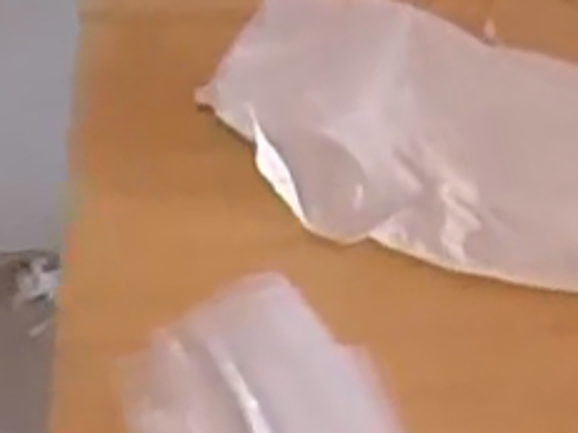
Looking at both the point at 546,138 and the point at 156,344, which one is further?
the point at 546,138

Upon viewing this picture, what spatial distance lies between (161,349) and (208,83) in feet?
0.41

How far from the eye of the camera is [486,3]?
66.2 cm

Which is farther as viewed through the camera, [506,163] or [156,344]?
[506,163]

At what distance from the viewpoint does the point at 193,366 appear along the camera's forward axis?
21.05 inches

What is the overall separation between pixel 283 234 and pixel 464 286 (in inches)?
2.76

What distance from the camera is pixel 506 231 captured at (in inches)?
22.79

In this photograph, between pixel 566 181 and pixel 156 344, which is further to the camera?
pixel 566 181

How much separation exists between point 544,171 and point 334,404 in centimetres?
13.5

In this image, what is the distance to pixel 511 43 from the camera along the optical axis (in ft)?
2.15

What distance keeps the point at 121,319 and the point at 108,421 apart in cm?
4.0

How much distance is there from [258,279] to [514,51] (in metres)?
0.15

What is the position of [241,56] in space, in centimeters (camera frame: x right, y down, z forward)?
(-1.9, -6.5, 61.8)

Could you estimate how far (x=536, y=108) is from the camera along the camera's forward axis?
0.61 meters

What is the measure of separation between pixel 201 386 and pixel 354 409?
0.05 metres

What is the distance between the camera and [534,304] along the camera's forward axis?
0.56m

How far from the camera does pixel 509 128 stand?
0.60 m

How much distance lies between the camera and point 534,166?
23.49 inches

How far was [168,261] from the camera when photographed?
56.1 centimetres

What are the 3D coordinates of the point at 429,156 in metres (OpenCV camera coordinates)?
(0.054, -0.023, 0.594)

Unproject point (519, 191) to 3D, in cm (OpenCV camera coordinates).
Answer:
(8.8, -1.0, 59.0)
